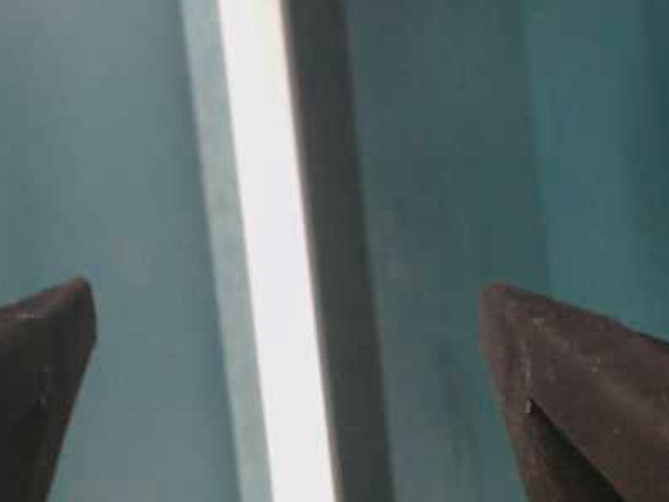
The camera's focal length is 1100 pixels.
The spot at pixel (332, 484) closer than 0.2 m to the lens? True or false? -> false
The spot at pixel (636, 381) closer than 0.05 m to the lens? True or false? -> false
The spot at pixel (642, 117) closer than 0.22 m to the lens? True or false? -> false
